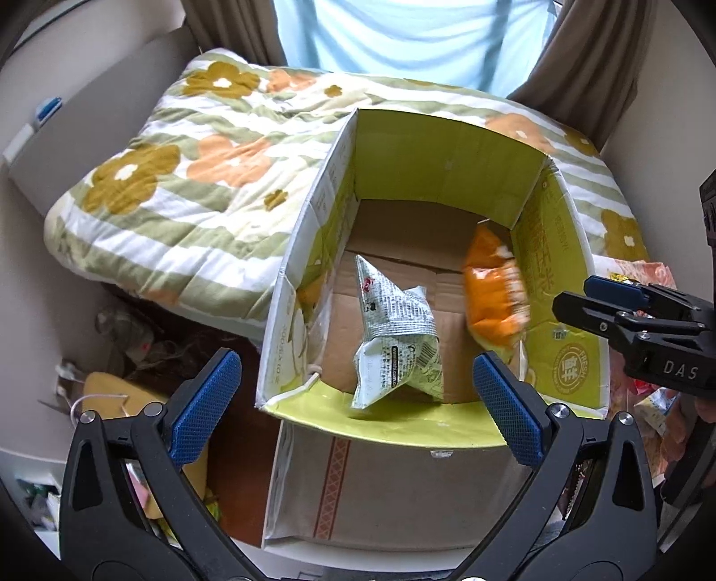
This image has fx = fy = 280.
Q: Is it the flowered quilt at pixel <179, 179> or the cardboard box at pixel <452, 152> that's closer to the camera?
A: The cardboard box
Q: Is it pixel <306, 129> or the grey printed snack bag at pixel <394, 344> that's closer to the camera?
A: The grey printed snack bag at pixel <394, 344>
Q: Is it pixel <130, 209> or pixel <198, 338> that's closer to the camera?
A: Pixel <130, 209>
